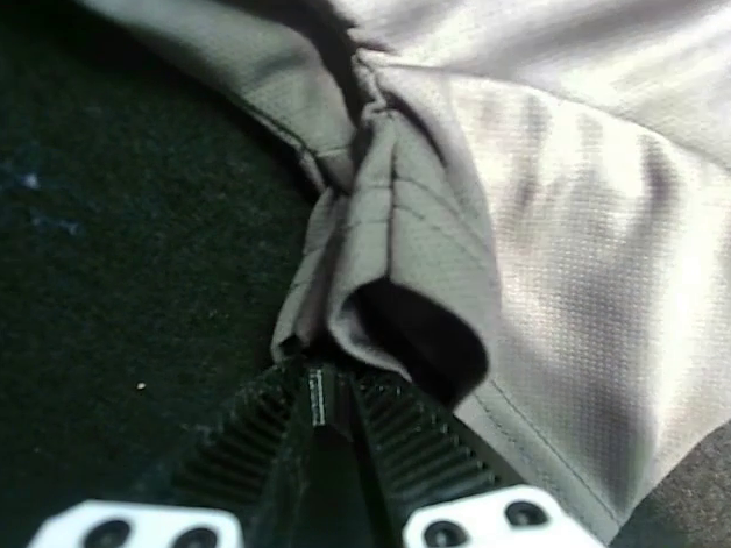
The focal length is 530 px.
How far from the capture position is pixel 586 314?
13.8cm

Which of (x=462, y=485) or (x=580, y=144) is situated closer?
(x=462, y=485)

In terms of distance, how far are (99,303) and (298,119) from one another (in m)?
0.064

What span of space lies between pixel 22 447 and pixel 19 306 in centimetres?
3.6

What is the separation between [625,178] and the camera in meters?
0.134

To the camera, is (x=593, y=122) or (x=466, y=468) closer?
(x=466, y=468)

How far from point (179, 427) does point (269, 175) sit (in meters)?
0.068

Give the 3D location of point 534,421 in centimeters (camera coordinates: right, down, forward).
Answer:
(4.6, 4.0, 14.5)

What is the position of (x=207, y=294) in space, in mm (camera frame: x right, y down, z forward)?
(-39, 5, 129)

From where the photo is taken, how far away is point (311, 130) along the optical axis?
0.119 metres

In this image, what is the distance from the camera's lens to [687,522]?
0.537ft

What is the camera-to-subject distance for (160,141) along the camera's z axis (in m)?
0.121

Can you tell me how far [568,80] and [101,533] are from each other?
0.131 metres

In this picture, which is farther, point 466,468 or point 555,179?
point 555,179

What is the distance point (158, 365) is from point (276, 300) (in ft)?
0.108

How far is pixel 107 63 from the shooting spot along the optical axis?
0.384ft

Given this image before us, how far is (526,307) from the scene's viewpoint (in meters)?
0.139

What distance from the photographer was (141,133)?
0.120 m

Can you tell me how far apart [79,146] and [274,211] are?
4.5cm

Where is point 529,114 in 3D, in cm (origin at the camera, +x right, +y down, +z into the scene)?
(3.9, -3.8, 12.7)

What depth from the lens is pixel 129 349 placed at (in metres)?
0.129
